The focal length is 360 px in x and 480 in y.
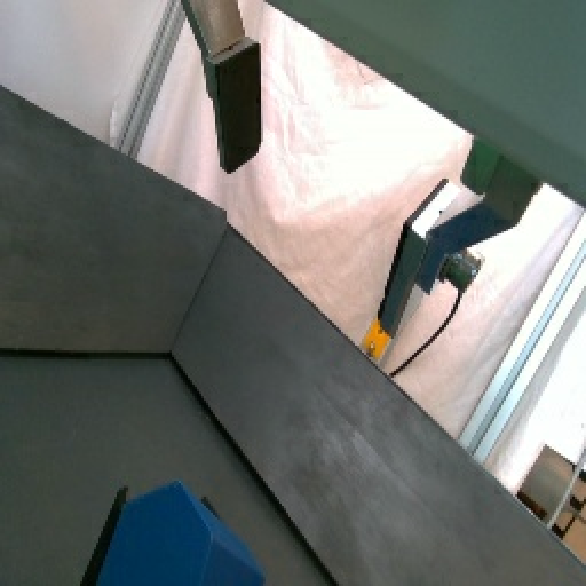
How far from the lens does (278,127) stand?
738mm

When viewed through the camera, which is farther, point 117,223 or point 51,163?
point 117,223

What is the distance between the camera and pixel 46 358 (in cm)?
37.7

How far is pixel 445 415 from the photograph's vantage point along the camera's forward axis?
54.6 centimetres

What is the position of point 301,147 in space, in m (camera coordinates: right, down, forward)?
(0.030, -0.220, 0.709)

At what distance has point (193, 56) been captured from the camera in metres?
0.92

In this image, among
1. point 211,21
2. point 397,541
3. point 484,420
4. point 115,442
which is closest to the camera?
point 211,21

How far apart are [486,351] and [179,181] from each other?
2.358 ft

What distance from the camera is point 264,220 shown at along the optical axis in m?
0.71

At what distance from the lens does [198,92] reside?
89.8 cm

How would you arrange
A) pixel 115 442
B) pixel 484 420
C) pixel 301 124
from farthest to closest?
pixel 301 124
pixel 484 420
pixel 115 442

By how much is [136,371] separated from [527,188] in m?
0.46

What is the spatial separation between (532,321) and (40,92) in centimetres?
104.3

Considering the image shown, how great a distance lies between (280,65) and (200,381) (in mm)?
532

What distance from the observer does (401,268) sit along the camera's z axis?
0.373ft

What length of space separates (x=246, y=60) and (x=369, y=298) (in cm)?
51.1

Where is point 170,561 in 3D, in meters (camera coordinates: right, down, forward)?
(-0.049, 0.086, 0.152)

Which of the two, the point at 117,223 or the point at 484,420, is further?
the point at 484,420

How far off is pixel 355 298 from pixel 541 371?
27.8 centimetres

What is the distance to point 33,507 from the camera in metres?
0.26

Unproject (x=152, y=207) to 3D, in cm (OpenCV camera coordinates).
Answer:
(-19.4, -9.6, 51.8)

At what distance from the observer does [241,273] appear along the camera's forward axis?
23.51 inches
